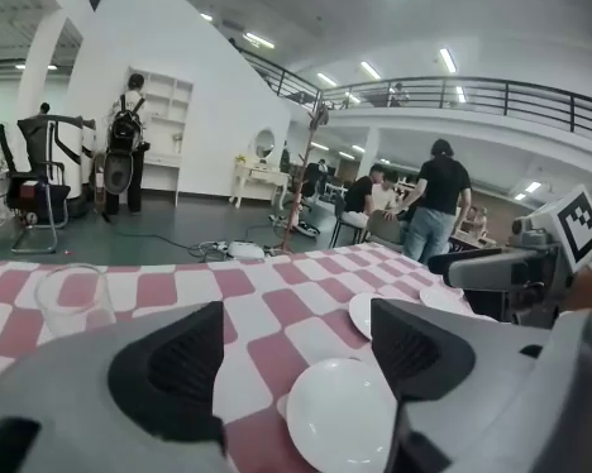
Of point (453,273) and point (203,100), which sits deeper in the scene?
Point (203,100).
What depth does the camera see point (190,68) at, in metres?
2.09 m.
Guess how far point (178,306) is from the lens. Answer in metres.
0.26 m.
From where this photo was taken, how far away is point (426,276), in metres?
0.59 m.
